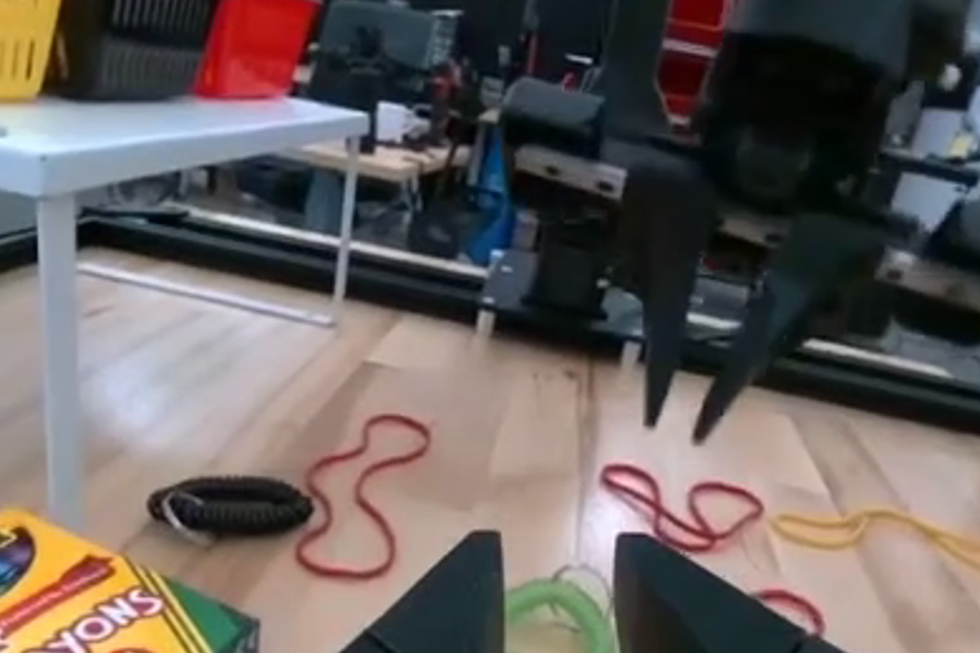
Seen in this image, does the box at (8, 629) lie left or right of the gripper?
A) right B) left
B
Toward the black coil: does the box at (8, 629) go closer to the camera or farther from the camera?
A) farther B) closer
A
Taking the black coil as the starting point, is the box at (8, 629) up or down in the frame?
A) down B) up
A
